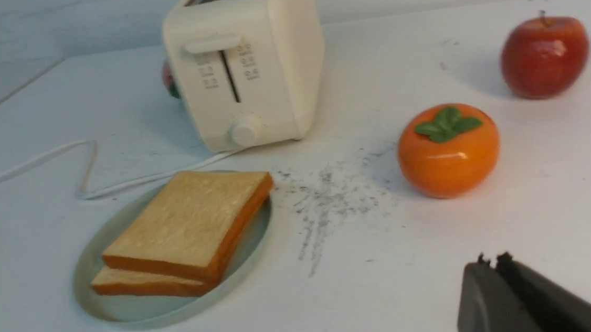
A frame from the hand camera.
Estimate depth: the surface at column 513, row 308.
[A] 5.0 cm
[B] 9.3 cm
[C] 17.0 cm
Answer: B
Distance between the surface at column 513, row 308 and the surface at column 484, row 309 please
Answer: 0.6 cm.
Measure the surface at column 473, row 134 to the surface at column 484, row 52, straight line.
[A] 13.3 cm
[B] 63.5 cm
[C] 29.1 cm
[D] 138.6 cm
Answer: C
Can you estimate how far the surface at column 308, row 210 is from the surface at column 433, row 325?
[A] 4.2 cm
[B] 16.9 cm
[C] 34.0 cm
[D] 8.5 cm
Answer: B
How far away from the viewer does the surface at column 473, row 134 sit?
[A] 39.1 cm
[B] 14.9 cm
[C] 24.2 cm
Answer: A
